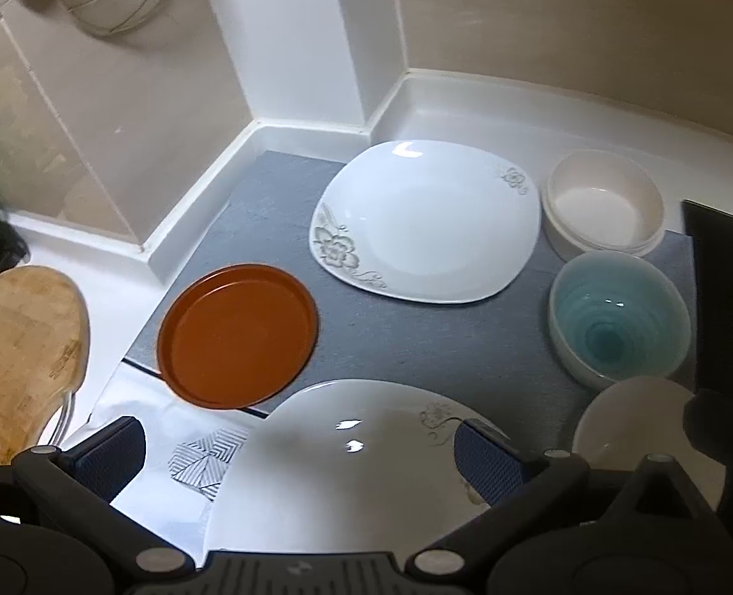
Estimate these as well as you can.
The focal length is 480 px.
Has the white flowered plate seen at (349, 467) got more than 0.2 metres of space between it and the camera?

Yes

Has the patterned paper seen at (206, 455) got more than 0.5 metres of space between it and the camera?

No

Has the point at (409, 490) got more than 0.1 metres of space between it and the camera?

Yes

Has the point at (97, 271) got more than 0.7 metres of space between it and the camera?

No

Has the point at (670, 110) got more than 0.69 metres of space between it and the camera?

No

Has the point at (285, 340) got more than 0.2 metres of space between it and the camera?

Yes

